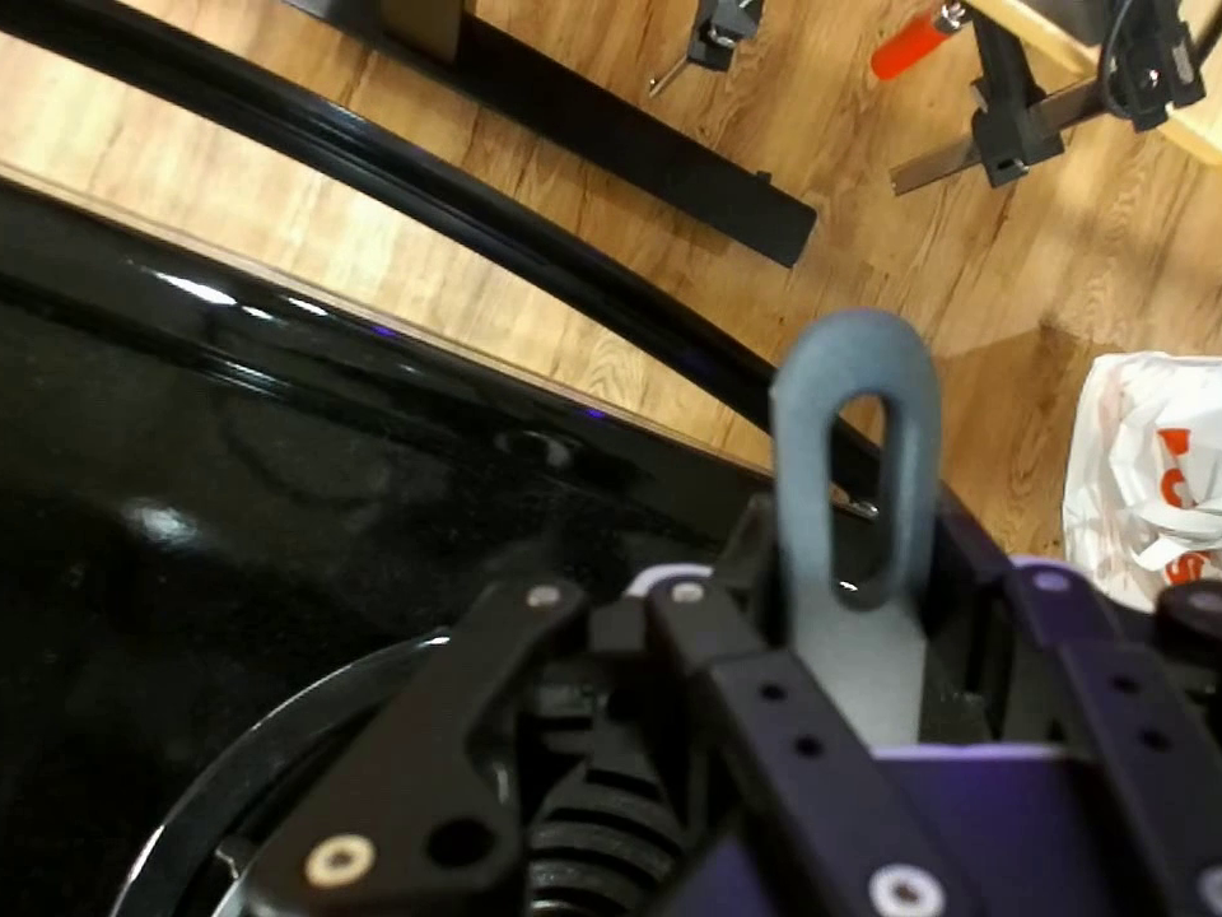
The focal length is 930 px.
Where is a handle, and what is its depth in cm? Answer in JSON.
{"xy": [861, 676], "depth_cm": 16.0}
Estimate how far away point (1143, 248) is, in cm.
141.0
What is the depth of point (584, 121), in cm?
110.8
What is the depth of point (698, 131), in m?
1.200
